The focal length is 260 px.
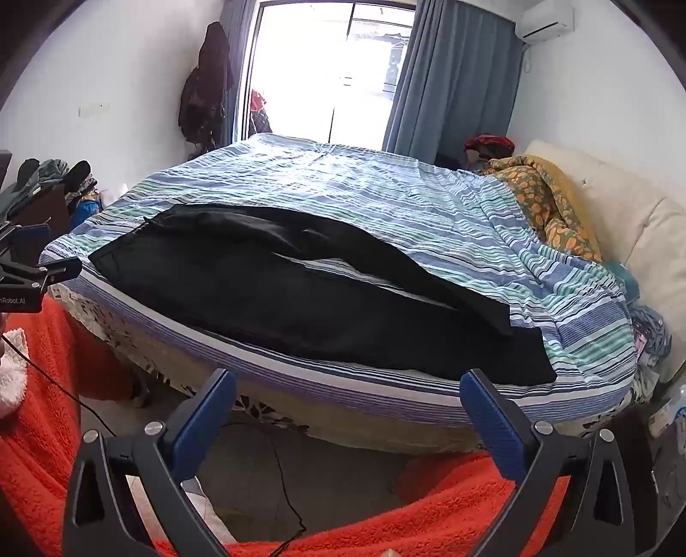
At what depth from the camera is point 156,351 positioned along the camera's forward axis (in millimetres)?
386

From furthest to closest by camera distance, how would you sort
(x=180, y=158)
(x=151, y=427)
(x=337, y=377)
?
(x=180, y=158), (x=337, y=377), (x=151, y=427)

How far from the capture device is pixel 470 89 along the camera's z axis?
5.871ft

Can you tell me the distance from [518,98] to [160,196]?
3036mm

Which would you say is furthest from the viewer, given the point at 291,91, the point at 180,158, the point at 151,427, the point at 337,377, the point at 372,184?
the point at 291,91

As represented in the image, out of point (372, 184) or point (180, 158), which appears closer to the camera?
point (372, 184)

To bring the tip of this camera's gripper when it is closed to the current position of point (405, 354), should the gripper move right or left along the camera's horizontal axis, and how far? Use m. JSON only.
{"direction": "right", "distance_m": 0.084}

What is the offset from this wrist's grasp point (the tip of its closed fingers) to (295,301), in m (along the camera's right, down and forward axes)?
(-0.076, -0.024, 0.265)

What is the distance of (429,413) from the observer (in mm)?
320

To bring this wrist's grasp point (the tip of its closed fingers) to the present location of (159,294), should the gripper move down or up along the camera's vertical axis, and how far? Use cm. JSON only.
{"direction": "up", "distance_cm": 3.3}

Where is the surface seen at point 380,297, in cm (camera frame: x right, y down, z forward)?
(6.0, 0.7, 43.3)

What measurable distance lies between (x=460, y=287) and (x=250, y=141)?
1519 millimetres

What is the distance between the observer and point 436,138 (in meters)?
2.015

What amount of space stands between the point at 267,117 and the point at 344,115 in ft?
3.651

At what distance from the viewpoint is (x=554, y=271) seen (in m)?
0.562

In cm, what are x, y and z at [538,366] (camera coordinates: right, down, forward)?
(33.0, 12.5, 34.6)

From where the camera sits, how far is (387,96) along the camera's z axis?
7.373 ft

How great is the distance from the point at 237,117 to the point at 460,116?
7.748ft

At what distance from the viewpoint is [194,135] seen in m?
1.943

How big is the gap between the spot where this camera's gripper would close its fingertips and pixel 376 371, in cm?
22.3

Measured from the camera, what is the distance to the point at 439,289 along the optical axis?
433mm

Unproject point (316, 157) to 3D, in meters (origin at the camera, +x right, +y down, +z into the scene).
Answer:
(-0.146, -0.711, 1.250)

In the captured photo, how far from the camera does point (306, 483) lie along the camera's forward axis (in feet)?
1.846

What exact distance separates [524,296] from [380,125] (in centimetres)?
256.9

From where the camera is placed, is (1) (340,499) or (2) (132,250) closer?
(2) (132,250)

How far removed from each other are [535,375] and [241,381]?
46.5cm

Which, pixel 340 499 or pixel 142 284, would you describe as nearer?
pixel 142 284
